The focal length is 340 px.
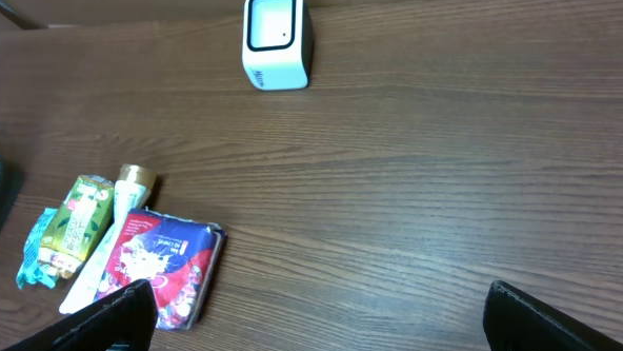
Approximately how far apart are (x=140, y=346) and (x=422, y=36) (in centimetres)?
50.4

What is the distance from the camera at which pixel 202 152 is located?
0.52 metres

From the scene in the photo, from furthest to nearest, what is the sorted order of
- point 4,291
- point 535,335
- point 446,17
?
point 4,291
point 446,17
point 535,335

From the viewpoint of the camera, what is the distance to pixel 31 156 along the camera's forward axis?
632mm

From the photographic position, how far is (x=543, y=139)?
0.38 m

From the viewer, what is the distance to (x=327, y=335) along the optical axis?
0.38 metres

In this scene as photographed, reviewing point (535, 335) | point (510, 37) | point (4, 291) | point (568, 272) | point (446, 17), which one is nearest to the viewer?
point (535, 335)

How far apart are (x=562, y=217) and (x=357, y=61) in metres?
0.32

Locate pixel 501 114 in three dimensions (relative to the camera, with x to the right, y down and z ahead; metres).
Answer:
(0.231, -0.074, 0.409)

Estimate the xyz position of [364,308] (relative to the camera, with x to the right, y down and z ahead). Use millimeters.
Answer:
(59, 146, 375)

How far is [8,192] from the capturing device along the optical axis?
0.59m

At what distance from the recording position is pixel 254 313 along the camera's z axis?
40.8 centimetres

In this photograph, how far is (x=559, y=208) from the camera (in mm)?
354

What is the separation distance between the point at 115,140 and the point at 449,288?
1.834 feet

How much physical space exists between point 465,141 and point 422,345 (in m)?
0.23

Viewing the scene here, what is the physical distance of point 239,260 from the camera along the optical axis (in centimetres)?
43.8

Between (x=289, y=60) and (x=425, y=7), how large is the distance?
0.726 feet

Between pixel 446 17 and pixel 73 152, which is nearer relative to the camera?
pixel 446 17

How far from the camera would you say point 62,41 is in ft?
2.43

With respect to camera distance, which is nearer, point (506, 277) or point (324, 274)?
point (506, 277)

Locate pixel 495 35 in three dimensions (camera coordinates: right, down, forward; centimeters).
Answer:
(24.6, -18.8, 44.9)

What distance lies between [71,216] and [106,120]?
20.2 cm

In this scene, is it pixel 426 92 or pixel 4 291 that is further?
pixel 4 291
